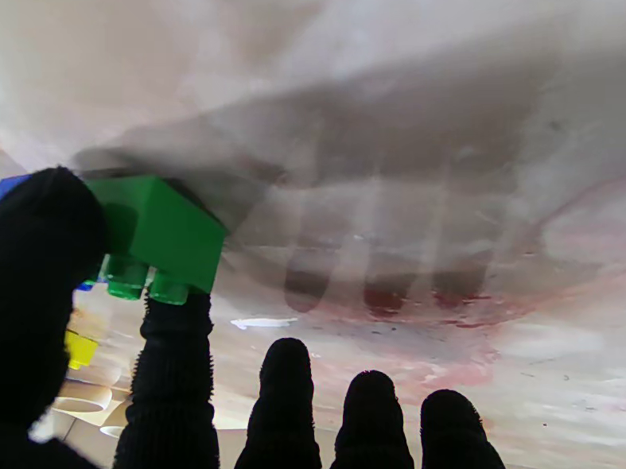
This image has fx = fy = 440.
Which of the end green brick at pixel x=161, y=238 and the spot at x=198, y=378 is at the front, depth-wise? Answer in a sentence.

Comparing how far the end green brick at pixel x=161, y=238 and the spot at x=198, y=378 are from the camera, the nearer is the end green brick at pixel x=161, y=238.

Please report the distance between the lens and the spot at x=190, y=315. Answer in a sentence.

The spot at x=190, y=315 lies at roughly 0.121 meters from the camera.

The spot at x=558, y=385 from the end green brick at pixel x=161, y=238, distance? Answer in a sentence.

The actual distance between the spot at x=558, y=385 and the end green brick at pixel x=161, y=238 is close to 0.173 meters.

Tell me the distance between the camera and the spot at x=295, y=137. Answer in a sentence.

In this image, the depth of the spot at x=295, y=137 is roughly 0.086 meters.

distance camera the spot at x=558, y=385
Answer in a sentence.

The spot at x=558, y=385 has a depth from the camera of 0.189 meters.

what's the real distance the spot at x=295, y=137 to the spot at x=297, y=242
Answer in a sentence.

The distance of the spot at x=295, y=137 from the spot at x=297, y=242 is about 0.042 meters.

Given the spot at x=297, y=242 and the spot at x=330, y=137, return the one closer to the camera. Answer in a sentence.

The spot at x=297, y=242 and the spot at x=330, y=137 differ in depth, and the closer of them is the spot at x=330, y=137.

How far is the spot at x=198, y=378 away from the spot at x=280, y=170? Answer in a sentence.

The straight-line distance between the spot at x=198, y=378 and the spot at x=280, y=170 is 0.066 meters.

